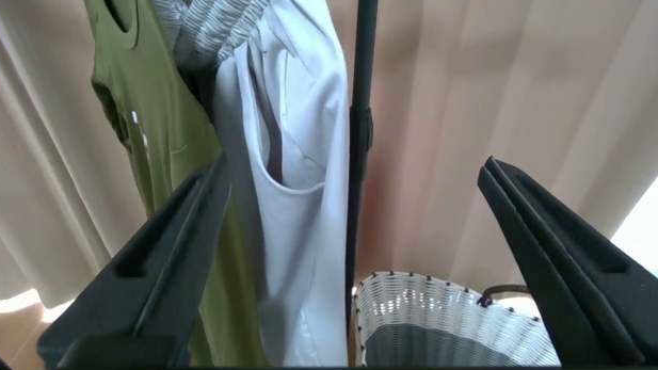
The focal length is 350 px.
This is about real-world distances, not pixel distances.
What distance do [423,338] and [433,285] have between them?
12.3 cm

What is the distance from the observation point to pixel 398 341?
733 millimetres

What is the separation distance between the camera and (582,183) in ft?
2.869

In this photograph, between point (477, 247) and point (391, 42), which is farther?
point (477, 247)

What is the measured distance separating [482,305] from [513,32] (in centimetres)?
54.0

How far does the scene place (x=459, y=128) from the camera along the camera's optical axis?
774mm

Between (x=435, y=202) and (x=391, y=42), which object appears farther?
(x=435, y=202)

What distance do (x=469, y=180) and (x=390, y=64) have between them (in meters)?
0.384

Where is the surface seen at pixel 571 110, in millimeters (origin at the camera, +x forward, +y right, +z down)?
(753, 538, -166)

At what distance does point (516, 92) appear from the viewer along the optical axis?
72.8 cm

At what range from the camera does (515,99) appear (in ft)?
2.423

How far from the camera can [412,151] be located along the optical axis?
0.798m

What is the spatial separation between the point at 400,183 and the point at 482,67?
0.317m

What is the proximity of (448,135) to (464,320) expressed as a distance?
0.401m

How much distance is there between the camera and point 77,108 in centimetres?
62.1

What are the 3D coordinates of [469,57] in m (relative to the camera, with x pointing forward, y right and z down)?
(0.670, 0.276, -0.252)

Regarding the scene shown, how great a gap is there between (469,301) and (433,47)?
511 mm

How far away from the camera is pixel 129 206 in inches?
31.15

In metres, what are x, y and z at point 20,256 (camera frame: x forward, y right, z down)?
(0.832, -0.754, 0.175)

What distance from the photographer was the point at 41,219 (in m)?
0.772
